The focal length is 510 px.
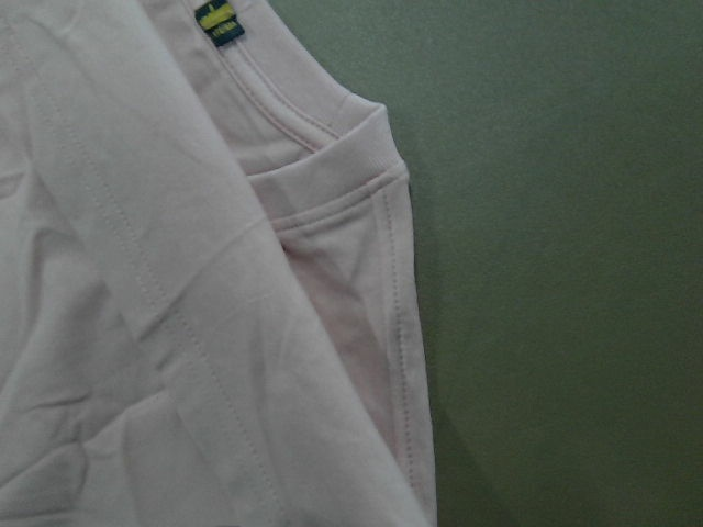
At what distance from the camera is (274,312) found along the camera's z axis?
0.152 metres

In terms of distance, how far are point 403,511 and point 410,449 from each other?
0.065 ft

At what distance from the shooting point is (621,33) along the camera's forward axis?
0.525 ft

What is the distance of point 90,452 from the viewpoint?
0.543 ft

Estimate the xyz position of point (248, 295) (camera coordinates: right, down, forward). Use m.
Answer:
(-0.031, 0.010, 0.153)

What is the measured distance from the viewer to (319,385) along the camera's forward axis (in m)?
0.149

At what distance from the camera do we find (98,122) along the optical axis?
163 mm

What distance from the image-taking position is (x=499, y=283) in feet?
0.517

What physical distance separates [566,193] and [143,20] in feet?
0.484

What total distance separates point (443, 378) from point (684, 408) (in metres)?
0.071

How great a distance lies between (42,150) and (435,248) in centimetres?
13.4

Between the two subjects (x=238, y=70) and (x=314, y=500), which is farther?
(x=238, y=70)

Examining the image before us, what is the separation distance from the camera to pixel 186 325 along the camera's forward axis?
0.160 metres

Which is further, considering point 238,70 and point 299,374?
point 238,70

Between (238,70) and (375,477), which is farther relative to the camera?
(238,70)

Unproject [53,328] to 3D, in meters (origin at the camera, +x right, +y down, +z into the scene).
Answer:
(-0.100, 0.022, 0.169)

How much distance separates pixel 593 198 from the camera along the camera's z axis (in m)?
0.157

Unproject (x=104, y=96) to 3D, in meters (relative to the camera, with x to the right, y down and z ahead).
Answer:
(-0.080, -0.053, 0.163)

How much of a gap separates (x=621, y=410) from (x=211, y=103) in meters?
0.162

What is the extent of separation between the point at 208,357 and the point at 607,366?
4.80 inches

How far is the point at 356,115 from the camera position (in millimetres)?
164
